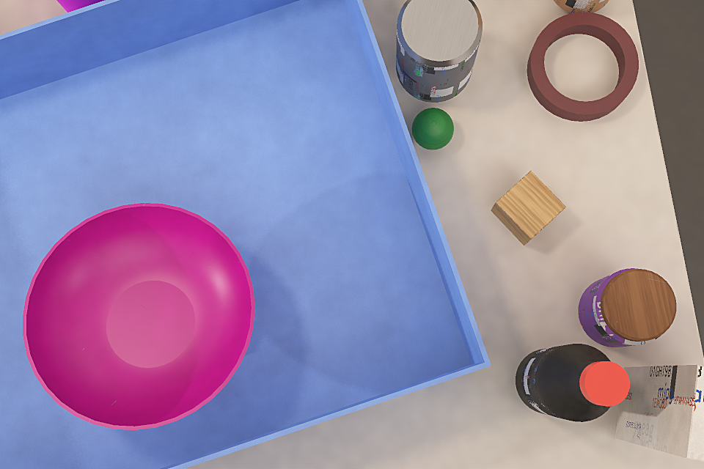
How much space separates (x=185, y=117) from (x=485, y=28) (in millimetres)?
308

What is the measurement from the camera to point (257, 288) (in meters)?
0.856

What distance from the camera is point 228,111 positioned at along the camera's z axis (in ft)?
2.901

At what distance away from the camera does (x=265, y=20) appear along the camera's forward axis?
2.944 ft

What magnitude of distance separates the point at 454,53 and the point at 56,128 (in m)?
0.399

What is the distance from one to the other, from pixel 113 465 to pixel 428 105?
0.453m

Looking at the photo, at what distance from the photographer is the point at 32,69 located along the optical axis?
0.855 metres

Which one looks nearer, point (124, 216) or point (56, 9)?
point (124, 216)

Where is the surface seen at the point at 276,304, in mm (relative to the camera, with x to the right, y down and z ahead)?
(-72, 66, 853)

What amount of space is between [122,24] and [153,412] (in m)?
0.351

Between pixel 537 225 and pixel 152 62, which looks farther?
pixel 152 62

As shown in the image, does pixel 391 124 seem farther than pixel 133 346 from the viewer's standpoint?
Yes

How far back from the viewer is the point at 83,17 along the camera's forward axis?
2.595ft

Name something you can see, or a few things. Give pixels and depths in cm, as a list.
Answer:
- bowl (138,316): 79.9 cm
- ball (433,128): 83.6 cm

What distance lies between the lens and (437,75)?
0.798 meters

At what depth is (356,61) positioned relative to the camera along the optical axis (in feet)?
2.909

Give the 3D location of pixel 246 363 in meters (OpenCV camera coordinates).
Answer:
(-0.099, 0.120, 0.846)

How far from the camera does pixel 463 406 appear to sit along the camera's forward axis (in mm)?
834
